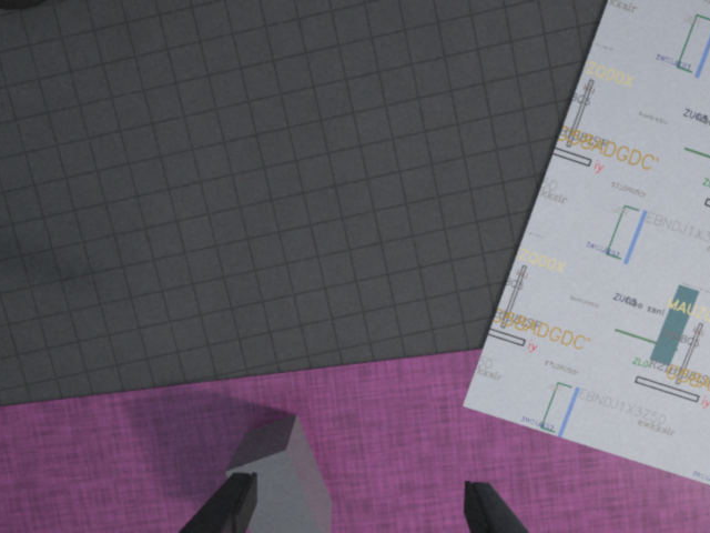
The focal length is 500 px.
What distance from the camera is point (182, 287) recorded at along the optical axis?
27.3 centimetres

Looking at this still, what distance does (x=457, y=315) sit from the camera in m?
0.274

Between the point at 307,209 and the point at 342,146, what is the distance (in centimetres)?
3.8

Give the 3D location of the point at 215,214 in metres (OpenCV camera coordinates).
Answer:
(-0.074, -0.028, 0.269)

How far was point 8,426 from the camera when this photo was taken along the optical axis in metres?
0.280

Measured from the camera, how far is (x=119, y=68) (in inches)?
10.30

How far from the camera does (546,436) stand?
279mm

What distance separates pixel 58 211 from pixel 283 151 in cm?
12.5

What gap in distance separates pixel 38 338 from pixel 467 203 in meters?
0.245

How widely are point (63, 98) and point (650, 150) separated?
12.13 inches

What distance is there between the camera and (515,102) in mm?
263

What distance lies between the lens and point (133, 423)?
0.280 meters

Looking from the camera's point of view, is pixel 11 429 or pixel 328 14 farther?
pixel 11 429

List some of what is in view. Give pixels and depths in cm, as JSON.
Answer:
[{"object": "block", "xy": [284, 480], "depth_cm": 23.7}]

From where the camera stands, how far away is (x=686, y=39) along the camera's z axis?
25.7cm

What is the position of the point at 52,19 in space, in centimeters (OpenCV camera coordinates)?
(-15.6, -12.7, 25.9)
